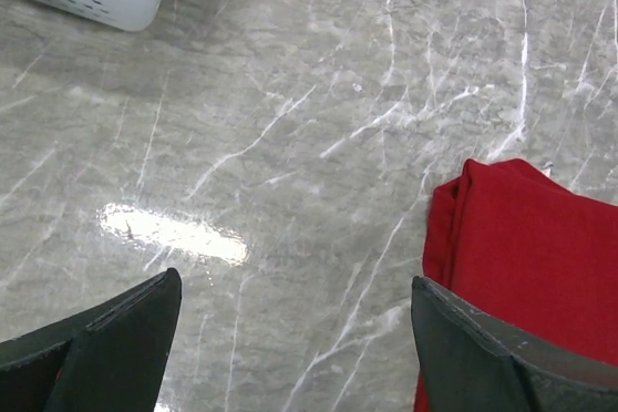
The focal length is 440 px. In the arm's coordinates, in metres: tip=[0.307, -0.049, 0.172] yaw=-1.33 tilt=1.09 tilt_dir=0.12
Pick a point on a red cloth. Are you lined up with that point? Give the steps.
Red cloth: pixel (568, 266)
Where the gripper would land, going straight down: (253, 302)
Offset right in the image: about 0.251 m
Offset up in the image: about 0.032 m
Image right, in the arm's axes = (cos(yaw), sin(yaw)) = (cos(-1.33), sin(-1.33)) = (0.238, -0.971)
Image up, in the arm's axes = (-sin(yaw), cos(yaw)) = (0.971, 0.238)
Move = offset right * image right + offset up * image up = 0.251 * (0.238, -0.971) + 0.032 * (0.971, 0.238) = (0.091, -0.236) m
New position = tip + move = (0.307, -0.049) + (0.091, -0.236) = (0.398, -0.285) m
Length of the move = sqrt(0.091^2 + (-0.236)^2) = 0.253 m
Lined up (within 0.02 m)? 0.253 >= 0.02, so no
